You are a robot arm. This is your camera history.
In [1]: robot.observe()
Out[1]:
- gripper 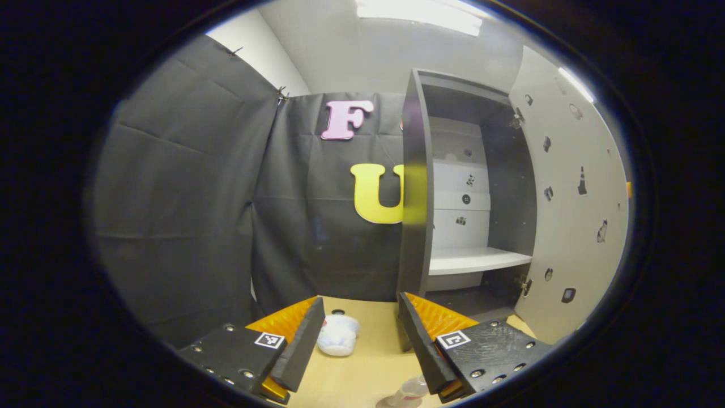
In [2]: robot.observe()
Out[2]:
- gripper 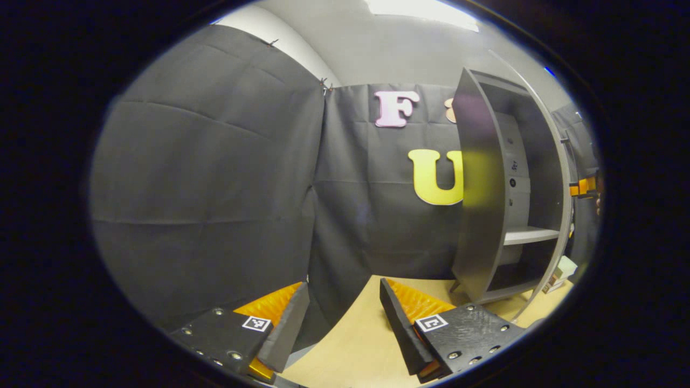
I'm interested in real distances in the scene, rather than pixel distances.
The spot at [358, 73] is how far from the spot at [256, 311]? about 3.438 meters
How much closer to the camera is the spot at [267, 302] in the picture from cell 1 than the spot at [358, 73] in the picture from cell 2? 1.443 meters
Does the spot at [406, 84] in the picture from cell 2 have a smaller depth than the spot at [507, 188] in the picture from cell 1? no
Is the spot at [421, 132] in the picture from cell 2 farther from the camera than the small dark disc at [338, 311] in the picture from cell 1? yes
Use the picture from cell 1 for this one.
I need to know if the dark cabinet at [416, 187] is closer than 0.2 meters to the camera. no
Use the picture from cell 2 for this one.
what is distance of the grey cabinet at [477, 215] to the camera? about 0.463 meters
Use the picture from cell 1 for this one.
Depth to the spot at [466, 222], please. about 0.650 meters
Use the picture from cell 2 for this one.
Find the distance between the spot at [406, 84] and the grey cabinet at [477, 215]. about 1.157 meters
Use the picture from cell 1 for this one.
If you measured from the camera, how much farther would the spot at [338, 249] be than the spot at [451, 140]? about 0.191 meters
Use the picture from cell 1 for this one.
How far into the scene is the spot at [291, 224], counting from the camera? about 0.909 meters
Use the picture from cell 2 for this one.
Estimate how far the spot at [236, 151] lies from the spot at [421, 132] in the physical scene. about 0.979 meters
